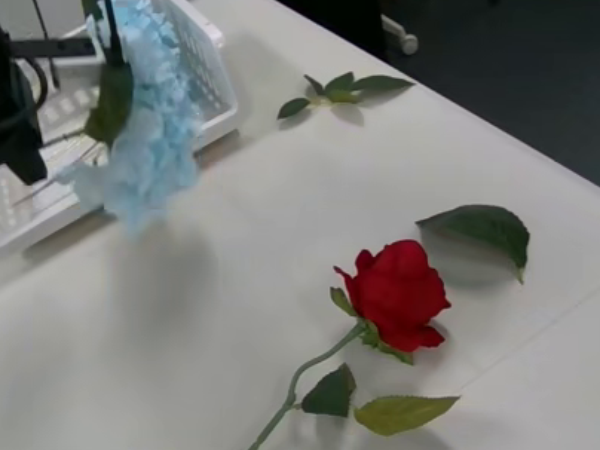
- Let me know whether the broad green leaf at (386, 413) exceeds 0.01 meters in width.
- Yes
